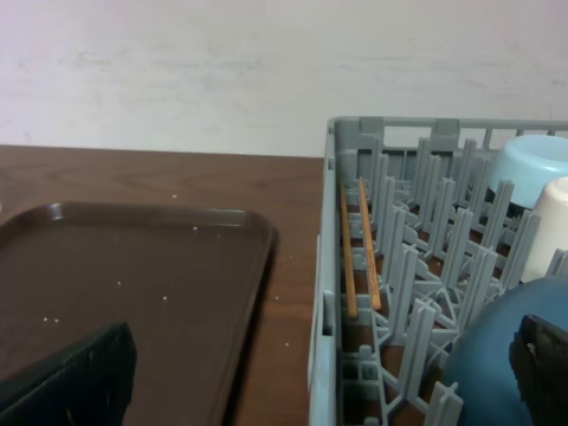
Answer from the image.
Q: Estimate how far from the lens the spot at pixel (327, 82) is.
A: 56.1 cm
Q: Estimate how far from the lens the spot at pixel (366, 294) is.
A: 32.4 cm
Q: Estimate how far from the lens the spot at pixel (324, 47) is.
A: 53.9 cm
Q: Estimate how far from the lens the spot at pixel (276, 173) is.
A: 57.9 cm
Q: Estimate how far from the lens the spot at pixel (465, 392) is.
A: 17.9 cm
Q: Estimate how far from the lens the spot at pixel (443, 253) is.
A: 37.1 cm
